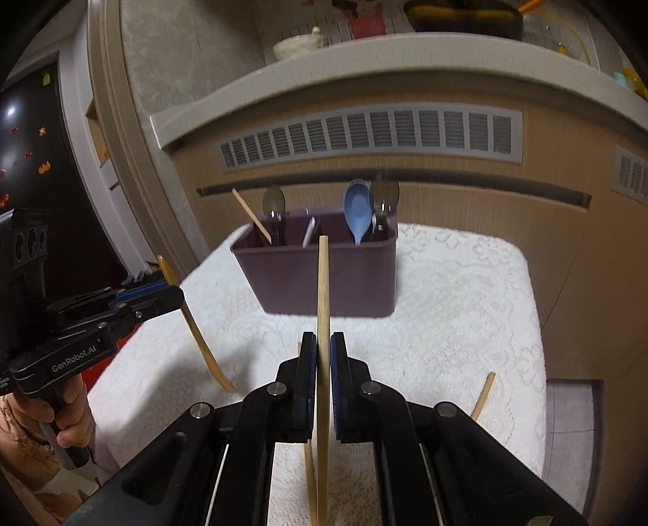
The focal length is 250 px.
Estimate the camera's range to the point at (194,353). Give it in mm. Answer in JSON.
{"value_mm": 304}
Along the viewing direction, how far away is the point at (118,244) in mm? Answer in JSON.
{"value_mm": 1463}
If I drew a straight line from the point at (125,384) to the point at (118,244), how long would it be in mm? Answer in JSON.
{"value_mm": 1810}
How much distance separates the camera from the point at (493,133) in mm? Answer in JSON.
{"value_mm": 253}
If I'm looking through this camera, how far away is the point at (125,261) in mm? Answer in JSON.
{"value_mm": 1546}
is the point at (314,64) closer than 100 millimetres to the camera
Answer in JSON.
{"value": false}
